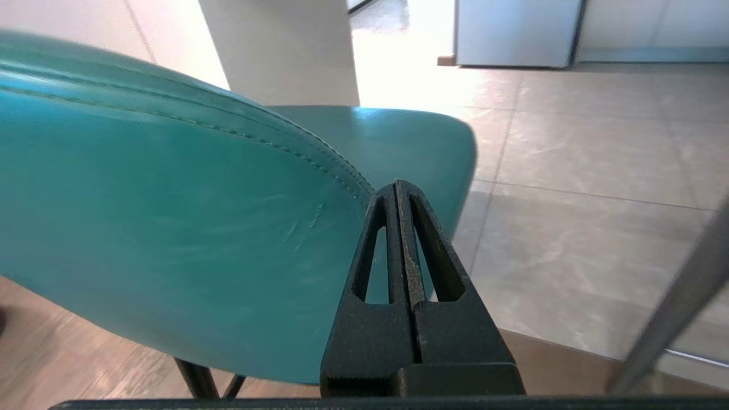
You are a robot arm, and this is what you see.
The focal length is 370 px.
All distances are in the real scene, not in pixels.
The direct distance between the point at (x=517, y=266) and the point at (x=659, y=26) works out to 1.66 metres.
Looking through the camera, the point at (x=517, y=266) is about 1.03 metres away.
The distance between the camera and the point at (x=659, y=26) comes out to 1.79 metres.
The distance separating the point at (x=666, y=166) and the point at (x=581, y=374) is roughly 0.92 metres.
